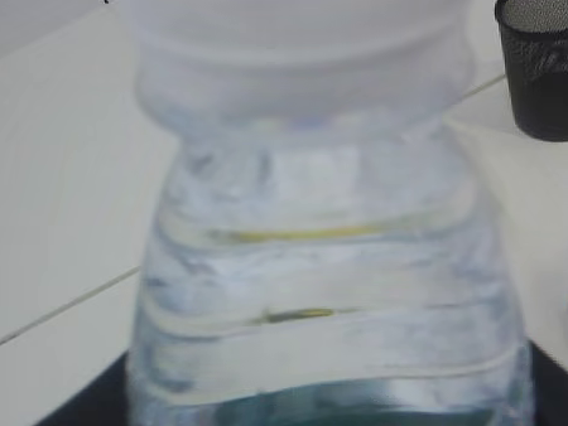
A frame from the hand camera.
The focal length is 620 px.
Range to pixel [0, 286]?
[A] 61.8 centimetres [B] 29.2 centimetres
[A]
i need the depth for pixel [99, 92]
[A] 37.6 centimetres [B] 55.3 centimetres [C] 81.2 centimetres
[C]
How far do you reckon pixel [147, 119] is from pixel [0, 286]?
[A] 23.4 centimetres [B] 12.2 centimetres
[A]
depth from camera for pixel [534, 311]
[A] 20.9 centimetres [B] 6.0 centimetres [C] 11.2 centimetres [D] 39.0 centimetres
[D]
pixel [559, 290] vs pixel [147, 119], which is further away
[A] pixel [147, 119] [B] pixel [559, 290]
[A]
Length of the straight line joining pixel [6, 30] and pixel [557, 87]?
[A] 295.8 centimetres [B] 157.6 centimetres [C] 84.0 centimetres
[C]
